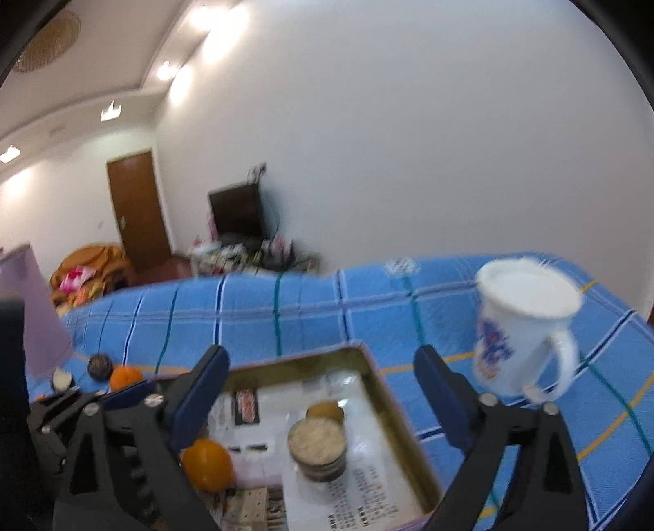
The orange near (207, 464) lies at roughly 12 cm from the camera.
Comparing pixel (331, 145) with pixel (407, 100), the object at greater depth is pixel (331, 145).
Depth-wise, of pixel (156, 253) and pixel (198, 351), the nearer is pixel (198, 351).
